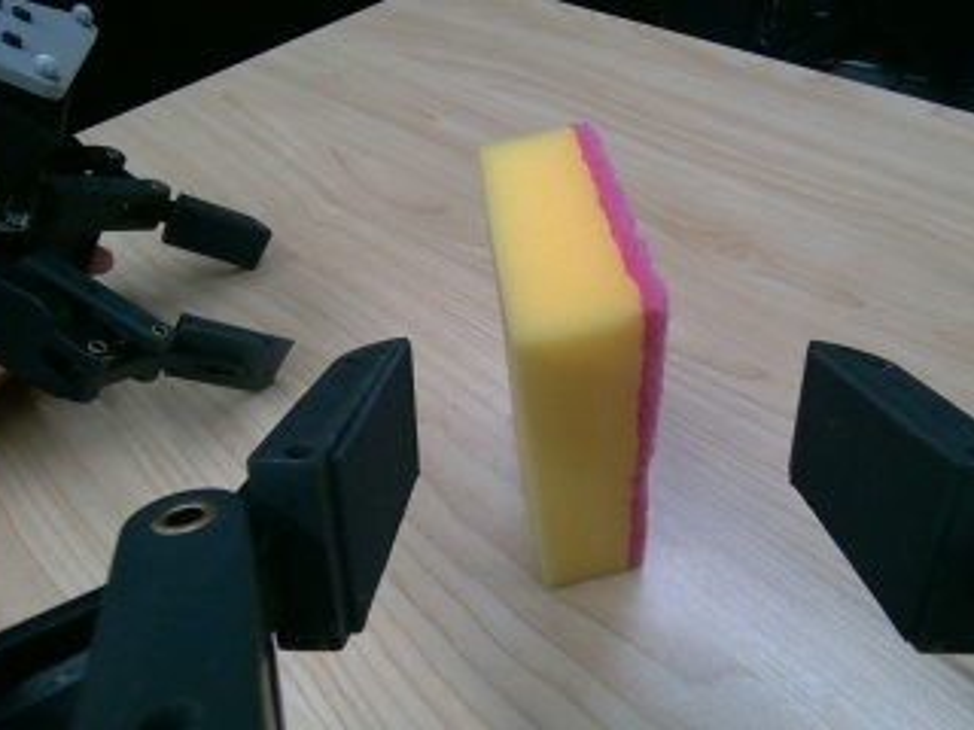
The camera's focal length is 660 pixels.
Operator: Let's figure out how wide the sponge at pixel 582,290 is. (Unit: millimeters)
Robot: 28 mm
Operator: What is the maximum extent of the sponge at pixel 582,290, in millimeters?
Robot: 122 mm
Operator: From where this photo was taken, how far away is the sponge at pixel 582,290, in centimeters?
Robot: 12.2 cm
